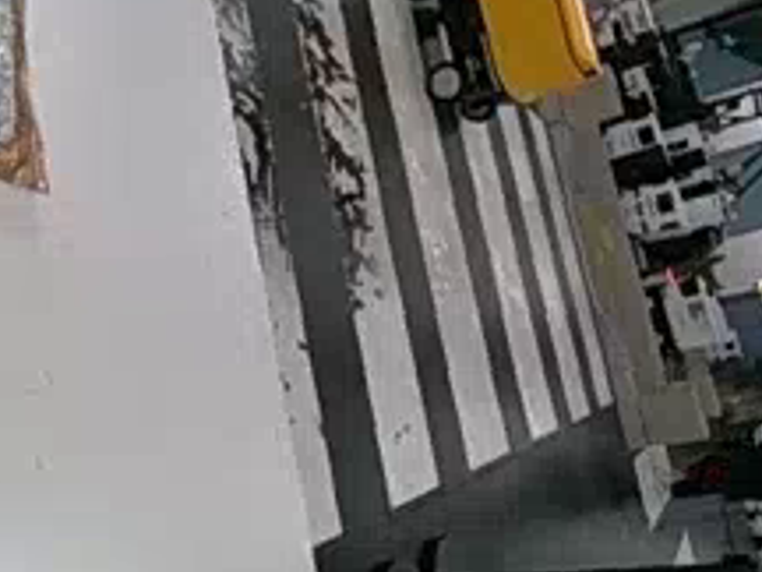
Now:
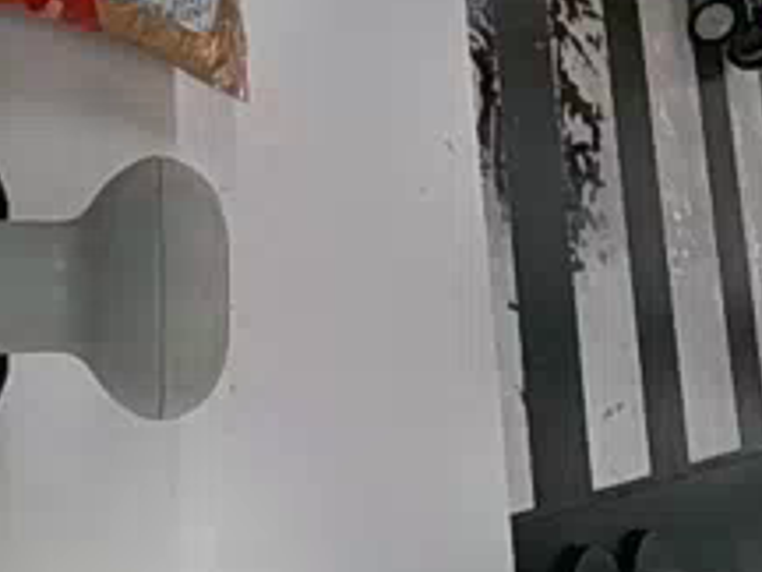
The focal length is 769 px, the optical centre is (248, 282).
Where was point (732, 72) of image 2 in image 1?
[465, 125]
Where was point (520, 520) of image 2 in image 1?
[329, 548]
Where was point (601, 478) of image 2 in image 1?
[397, 496]
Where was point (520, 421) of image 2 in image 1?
[319, 454]
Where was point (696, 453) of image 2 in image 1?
[475, 461]
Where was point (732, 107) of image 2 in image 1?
[468, 156]
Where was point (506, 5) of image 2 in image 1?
[271, 72]
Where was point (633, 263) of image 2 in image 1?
[403, 297]
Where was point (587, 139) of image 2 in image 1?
[353, 189]
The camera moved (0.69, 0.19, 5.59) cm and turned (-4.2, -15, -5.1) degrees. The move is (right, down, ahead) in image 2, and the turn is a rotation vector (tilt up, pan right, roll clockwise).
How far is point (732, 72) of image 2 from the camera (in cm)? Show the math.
In image 1: (465, 125)
Lens distortion: small
With the camera's turn undone = (465, 125) rotated by (4.2, 15, 5.1) degrees = (731, 74)
Disparity in y = 74 − 72 = 2 px, too small to triangulate
Depth by eye ≈ 346.2 cm
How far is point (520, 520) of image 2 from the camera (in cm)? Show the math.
In image 1: (329, 548)
Lens distortion: small
With the camera's turn undone = (329, 548) rotated by (4.2, 15, 5.1) degrees = (515, 515)
Disparity in x = 515 − 520 = -5 px, too small to triangulate
Depth by eye ≈ 185.8 cm
